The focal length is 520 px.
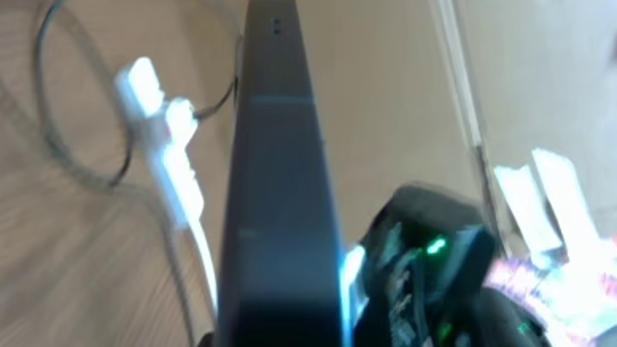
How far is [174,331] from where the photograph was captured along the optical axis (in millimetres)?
548

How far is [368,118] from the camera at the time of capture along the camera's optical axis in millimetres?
944

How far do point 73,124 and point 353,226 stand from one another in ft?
2.090

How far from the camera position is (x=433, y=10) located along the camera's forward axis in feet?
2.938

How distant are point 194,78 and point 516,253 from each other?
0.662 meters

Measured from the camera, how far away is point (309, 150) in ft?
0.257

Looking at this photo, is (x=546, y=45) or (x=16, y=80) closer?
(x=16, y=80)

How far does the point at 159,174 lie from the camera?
0.613 metres

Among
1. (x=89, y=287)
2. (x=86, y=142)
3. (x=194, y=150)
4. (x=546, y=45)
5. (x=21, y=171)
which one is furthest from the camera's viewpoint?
(x=546, y=45)

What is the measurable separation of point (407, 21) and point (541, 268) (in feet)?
1.673

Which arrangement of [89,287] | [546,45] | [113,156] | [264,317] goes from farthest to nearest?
[546,45], [113,156], [89,287], [264,317]

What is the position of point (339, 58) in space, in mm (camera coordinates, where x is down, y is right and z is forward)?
(-202, 51, 922)

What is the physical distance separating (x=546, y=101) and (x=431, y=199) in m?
0.674

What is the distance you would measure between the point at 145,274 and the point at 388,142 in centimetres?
55.8

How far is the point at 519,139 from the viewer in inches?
37.08

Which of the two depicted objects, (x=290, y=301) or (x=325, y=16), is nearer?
(x=290, y=301)

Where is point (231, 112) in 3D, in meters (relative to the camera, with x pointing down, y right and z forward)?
(-0.114, -0.146, 0.959)

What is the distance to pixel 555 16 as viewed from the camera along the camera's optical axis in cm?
88.9

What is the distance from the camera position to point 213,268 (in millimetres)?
717

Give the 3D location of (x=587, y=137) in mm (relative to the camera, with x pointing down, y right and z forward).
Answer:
(-60, 466, 936)

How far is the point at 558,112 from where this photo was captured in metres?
0.927

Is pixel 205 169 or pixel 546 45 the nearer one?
pixel 205 169

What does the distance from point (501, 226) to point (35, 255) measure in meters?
0.832
